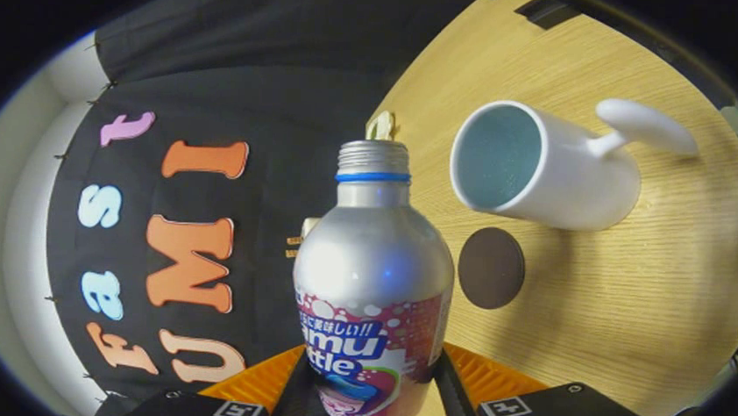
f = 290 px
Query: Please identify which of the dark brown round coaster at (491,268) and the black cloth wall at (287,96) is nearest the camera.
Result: the dark brown round coaster
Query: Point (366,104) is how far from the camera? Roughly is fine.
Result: 73 centimeters
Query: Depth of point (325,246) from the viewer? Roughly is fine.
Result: 10 centimeters
